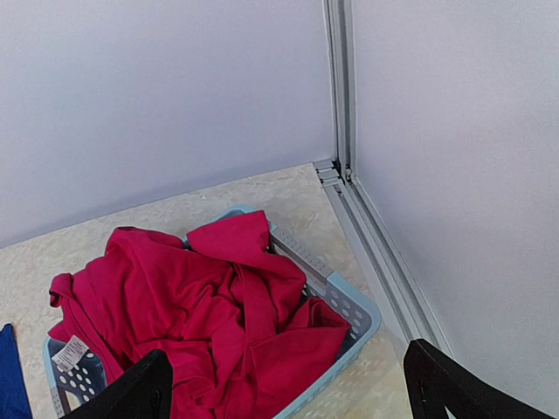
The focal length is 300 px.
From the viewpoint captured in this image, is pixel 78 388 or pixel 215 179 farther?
pixel 215 179

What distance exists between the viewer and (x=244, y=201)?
46.9 centimetres

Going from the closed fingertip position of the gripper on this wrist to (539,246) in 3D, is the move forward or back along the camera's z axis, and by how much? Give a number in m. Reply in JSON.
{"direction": "forward", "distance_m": 0.055}

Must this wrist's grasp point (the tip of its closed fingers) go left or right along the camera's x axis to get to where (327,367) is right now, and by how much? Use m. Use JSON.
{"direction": "right", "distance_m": 0.041}

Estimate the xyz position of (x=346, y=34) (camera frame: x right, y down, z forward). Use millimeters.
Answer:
(93, -252, 369)

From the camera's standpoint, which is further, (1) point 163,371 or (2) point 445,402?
(1) point 163,371

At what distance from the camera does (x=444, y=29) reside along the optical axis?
0.186 m

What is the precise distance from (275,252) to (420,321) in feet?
0.608

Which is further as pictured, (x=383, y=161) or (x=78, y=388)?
(x=383, y=161)

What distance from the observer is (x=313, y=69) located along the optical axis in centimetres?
42.1

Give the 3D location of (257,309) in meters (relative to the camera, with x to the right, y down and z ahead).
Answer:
(-0.023, 0.092, 0.263)

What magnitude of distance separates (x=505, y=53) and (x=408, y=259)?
0.291m

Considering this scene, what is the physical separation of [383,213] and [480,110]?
0.266 meters

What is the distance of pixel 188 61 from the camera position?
0.378 m

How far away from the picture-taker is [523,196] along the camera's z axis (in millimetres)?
157

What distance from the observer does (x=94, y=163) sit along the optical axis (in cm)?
44.8

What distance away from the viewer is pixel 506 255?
0.185 metres

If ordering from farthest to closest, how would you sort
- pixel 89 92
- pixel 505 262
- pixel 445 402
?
pixel 89 92 > pixel 505 262 > pixel 445 402

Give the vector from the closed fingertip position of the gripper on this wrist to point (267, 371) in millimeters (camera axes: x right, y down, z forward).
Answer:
(-14, 97, 155)

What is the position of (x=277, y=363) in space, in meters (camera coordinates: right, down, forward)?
(-0.004, 0.141, 0.249)

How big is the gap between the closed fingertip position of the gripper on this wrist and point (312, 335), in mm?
174

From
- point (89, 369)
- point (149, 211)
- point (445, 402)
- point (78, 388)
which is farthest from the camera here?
point (149, 211)

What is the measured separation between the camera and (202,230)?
299 millimetres

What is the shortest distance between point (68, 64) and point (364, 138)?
1.561 feet

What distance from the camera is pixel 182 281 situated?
0.284 m

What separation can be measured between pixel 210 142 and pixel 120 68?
0.625ft

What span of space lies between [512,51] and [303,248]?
23.7cm
